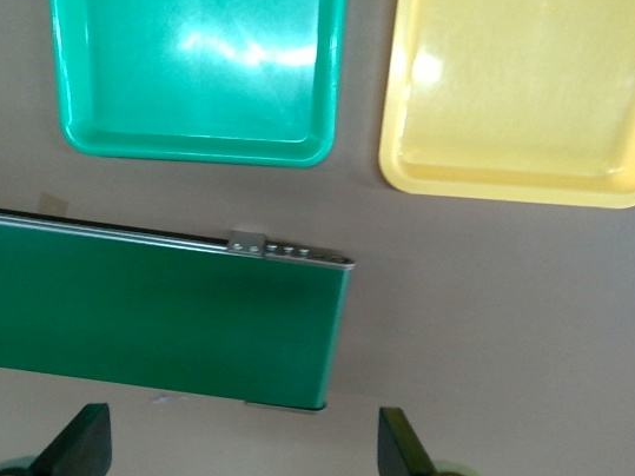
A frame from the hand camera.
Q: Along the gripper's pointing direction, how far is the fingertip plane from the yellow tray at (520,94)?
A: 27.3 centimeters
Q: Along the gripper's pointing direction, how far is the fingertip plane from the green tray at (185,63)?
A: 28.2 centimeters
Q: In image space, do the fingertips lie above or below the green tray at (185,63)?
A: below
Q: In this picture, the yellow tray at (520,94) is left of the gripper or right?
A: right
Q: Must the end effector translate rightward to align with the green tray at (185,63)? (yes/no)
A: no
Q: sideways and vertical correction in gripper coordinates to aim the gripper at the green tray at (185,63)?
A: 7.3 centimeters to the left, then 20.4 centimeters up
